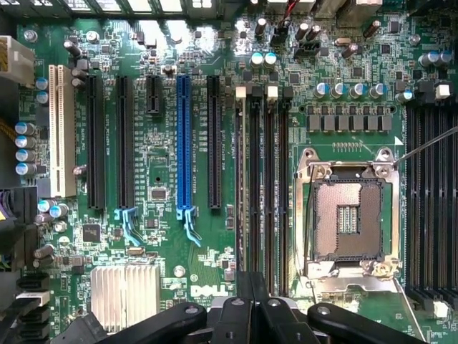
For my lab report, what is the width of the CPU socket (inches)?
3.0 inches
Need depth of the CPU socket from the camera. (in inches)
8.0 inches
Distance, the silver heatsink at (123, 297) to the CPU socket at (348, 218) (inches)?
6.6 inches
